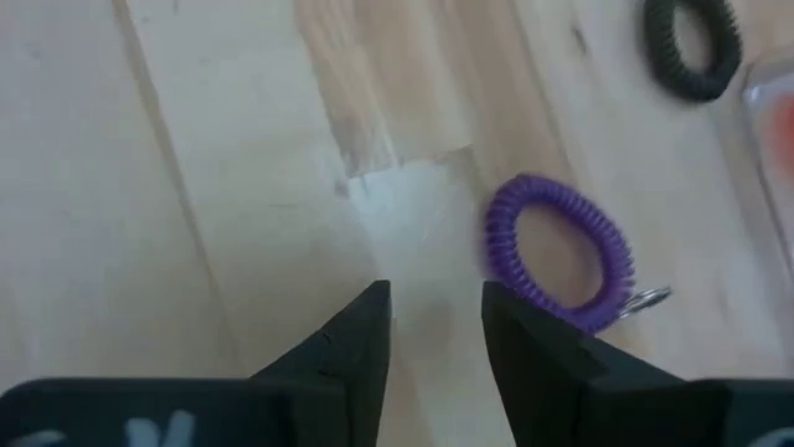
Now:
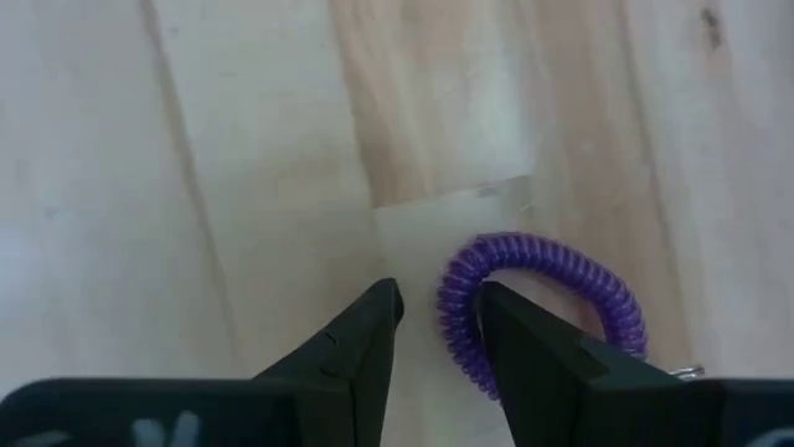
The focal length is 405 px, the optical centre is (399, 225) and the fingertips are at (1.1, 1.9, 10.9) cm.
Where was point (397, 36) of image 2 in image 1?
[356, 32]
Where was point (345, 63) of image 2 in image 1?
[311, 52]
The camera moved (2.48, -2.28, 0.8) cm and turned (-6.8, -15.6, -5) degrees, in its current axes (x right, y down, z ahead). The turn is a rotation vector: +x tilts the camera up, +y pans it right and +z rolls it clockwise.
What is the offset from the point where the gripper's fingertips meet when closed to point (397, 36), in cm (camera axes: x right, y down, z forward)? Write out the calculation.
In image 1: (356, 32)
Lens distortion: small
Without the rotation = (356, 32) rotated by (6.8, 15.6, 5) degrees = (489, -33)
Parallax in x = 489 − 397 = 92 px
Pixels from centre = 489 − 399 = 90 px
Depth = (focal length × move right − pixels from centre × move ahead) / parallax = (405 × 2.48 − 90 × 0.8) / 92 = (1004.4 − 72) / 92 = 932.4 / 92 = 10.1 cm
Right of the camera = (x − centre x) × depth / focal length = (397 − 399) × 10.1 / 405 = 0.0 cm
Down from the camera = (y − centre y) × depth / focal length = (36 − 225) × 10.1 / 405 = -4.7 cm
From the fingertips = (right, down, depth) − fingertips = (0.0, -4.7, 10.1) − (1.1, 1.9, 10.9) = (-1.1, -6.6, -0.8) cm
Between the fingers? no
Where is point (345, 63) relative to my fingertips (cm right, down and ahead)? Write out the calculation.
In image 1: (311, 52)
Lens distortion: small
Without the rotation = (311, 52) rotated by (6.8, 15.6, 5) degrees = (439, -7)
Parallax in x = 439 − 345 = 94 px
Pixels from centre = 439 − 399 = 40 px
Depth = (focal length × move right − pixels from centre × move ahead) / parallax = (405 × 2.48 − 40 × 0.8) / 94 = (1004.4 − 32) / 94 = 972.4 / 94 = 10.3 cm
Right of the camera = (x − centre x) × depth / focal length = (345 − 399) × 10.3 / 405 = -1.4 cm
Down from the camera = (y − centre y) × depth / focal length = (63 − 225) × 10.3 / 405 = -4.1 cm
From the fingertips = (right, down, depth) − fingertips = (-1.4, -4.1, 10.3) − (1.1, 1.9, 10.9) = (-2.5, -6.0, -0.6) cm
Between the fingers? no
